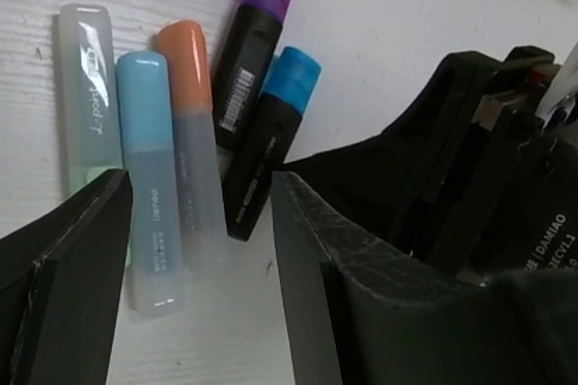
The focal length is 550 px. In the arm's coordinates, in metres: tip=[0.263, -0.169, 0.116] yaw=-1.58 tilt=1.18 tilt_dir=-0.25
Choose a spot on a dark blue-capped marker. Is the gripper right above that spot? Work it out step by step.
Dark blue-capped marker: at (283, 100)
Spot straight below the gripper: (84, 207)
Offset right in the picture ≈ 0.095 m
Offset up in the picture ≈ 0.057 m
Picture right, in the arm's axes = (cos(yaw), sin(yaw)) = (cos(-1.58), sin(-1.58)) = (-0.009, -1.000)
Picture up, in the arm's axes = (-sin(yaw), cos(yaw)) = (1.000, -0.009)
Move = offset right * picture right + offset up * picture up = 0.095 * (-0.009, -1.000) + 0.057 * (1.000, -0.009) = (0.056, -0.096) m
Goal = tip + move = (0.263, -0.169) + (0.056, -0.096) = (0.319, -0.265) m
Length of the move = sqrt(0.056^2 + (-0.096)^2) = 0.111 m
Lined up (within 0.02 m)? 0.111 >= 0.02, so no
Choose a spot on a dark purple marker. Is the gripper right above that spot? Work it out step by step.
Dark purple marker: at (255, 28)
Spot straight below the gripper: (84, 207)
Offset right in the picture ≈ 0.078 m
Offset up in the picture ≈ 0.093 m
Picture right, in the arm's axes = (cos(yaw), sin(yaw)) = (cos(-1.58), sin(-1.58)) = (-0.009, -1.000)
Picture up, in the arm's axes = (-sin(yaw), cos(yaw)) = (1.000, -0.009)
Move = offset right * picture right + offset up * picture up = 0.078 * (-0.009, -1.000) + 0.093 * (1.000, -0.009) = (0.092, -0.079) m
Goal = tip + move = (0.263, -0.169) + (0.092, -0.079) = (0.355, -0.248) m
Length of the move = sqrt(0.092^2 + (-0.079)^2) = 0.121 m
Lined up (within 0.02 m)? 0.121 >= 0.02, so no
